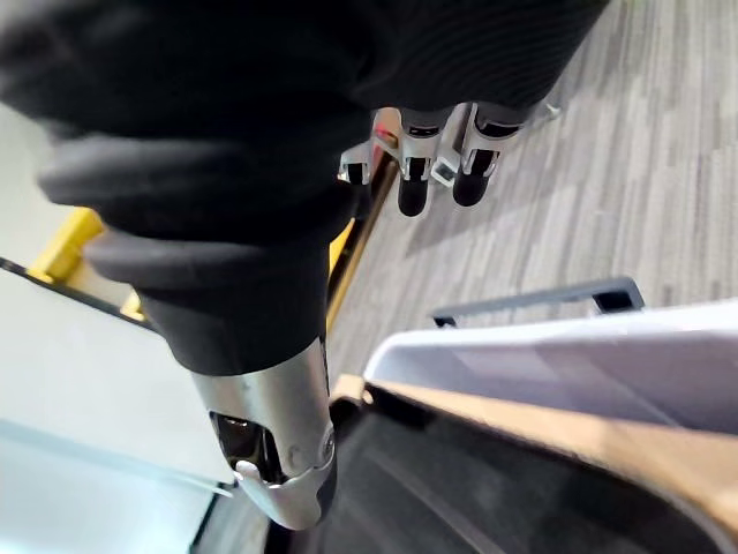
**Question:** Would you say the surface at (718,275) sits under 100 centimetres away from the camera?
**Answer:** yes

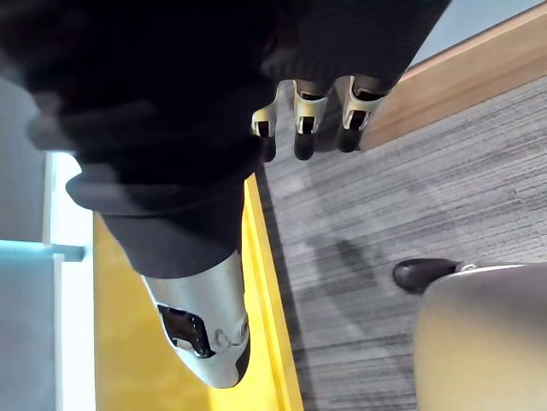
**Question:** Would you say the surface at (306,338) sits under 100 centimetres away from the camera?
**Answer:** yes

